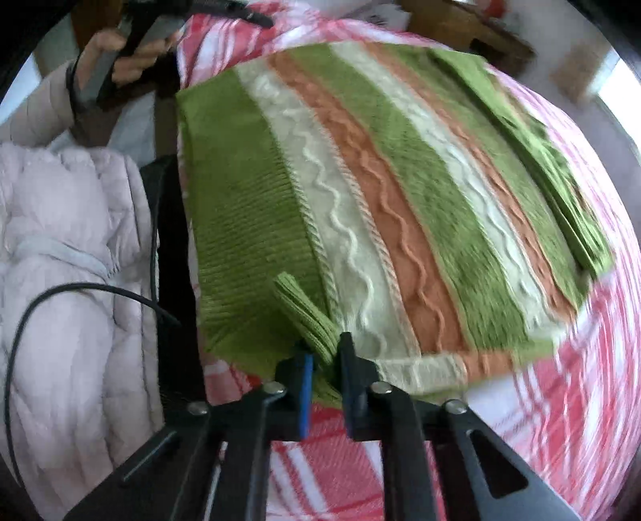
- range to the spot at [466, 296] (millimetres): 135
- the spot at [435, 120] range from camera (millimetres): 190
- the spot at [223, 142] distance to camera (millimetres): 170
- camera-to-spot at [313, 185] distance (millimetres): 152
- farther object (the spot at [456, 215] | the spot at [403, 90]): spot at [403, 90]
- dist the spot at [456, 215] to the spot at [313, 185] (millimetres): 102
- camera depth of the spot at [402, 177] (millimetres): 160
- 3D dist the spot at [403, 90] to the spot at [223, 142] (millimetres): 198
